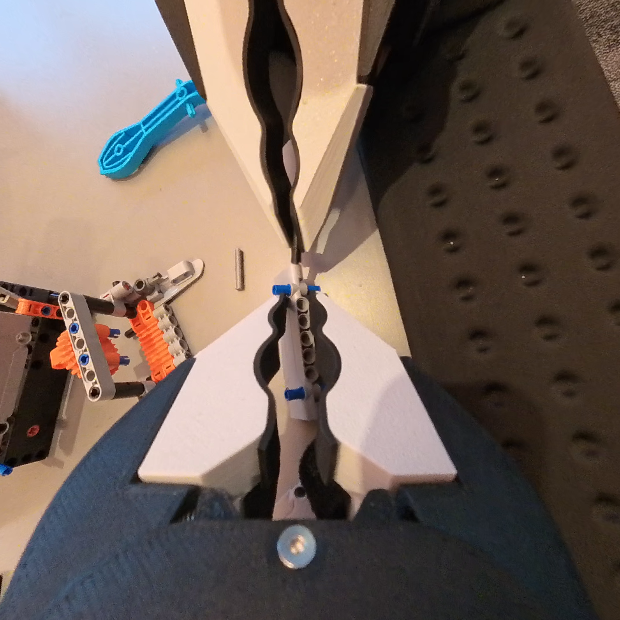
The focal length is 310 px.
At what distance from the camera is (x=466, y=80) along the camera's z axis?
0.487ft

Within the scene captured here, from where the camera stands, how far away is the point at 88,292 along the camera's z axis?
0.663 feet

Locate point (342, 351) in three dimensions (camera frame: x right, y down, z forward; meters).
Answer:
(0.010, 0.013, 0.096)

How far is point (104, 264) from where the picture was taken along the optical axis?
203mm

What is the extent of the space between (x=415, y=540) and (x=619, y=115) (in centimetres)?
17.4

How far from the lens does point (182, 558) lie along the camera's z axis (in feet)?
0.147

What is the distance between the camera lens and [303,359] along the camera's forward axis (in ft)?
0.459

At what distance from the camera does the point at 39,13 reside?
25.9cm

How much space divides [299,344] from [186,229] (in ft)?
0.358

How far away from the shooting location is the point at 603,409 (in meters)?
0.114

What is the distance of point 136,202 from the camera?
0.205 meters

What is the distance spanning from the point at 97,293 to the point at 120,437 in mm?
168

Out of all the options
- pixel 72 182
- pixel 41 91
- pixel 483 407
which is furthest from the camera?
pixel 41 91

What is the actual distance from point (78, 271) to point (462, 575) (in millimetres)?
249

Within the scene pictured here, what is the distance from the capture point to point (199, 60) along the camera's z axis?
11.6cm

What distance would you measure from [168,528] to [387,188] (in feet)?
0.492

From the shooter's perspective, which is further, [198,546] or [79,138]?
[79,138]

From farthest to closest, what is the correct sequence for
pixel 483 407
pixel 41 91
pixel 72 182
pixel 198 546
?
pixel 41 91 → pixel 72 182 → pixel 483 407 → pixel 198 546

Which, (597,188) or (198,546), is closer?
(198,546)

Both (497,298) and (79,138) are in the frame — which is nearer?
(497,298)

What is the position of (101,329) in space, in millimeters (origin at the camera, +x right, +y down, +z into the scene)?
(-102, 10, 149)

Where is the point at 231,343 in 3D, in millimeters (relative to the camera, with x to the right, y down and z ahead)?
(-25, 11, 99)

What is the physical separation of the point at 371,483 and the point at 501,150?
144 mm
